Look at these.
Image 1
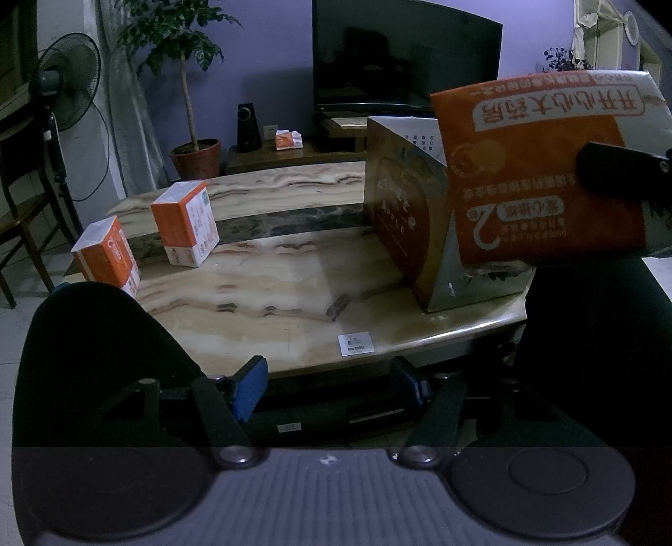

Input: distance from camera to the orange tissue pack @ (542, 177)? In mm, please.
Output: 99 mm.
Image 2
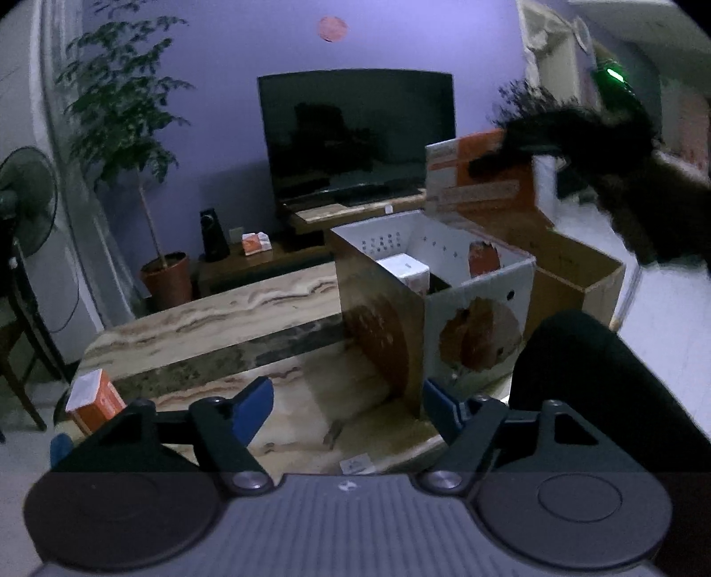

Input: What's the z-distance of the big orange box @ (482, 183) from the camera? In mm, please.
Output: 265 mm.
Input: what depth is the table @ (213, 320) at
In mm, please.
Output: 812 mm.
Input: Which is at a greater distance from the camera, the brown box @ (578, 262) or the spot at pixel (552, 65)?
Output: The spot at pixel (552, 65).
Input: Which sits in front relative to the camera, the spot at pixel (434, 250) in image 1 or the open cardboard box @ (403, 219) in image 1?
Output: The spot at pixel (434, 250) in image 1.
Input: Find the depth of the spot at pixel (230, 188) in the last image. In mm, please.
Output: 1614 mm.
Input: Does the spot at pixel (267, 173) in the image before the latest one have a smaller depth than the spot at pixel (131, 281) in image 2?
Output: Yes.
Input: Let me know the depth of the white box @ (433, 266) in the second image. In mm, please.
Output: 634 mm.
